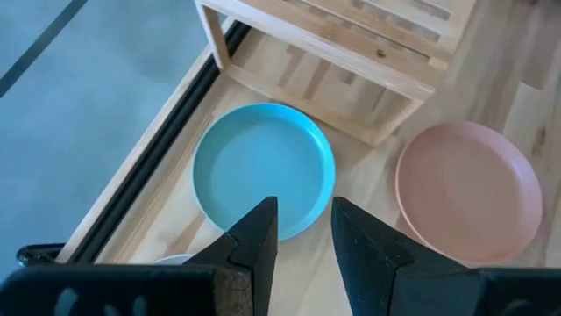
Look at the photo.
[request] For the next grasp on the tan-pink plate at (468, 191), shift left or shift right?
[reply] Right.
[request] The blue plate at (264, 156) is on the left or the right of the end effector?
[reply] Left.
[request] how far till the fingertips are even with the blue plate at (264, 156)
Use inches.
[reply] 10.9 in.
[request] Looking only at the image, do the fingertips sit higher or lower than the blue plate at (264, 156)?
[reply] Lower.
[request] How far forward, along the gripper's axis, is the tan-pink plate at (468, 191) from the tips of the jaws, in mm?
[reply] 250 mm.
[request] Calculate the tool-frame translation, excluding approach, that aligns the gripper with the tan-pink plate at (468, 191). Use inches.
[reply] 9.5 in to the right, 4.5 in down.
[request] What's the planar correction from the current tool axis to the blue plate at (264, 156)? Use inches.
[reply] 1.4 in to the left, 2.9 in down.
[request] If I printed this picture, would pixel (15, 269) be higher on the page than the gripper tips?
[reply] No.
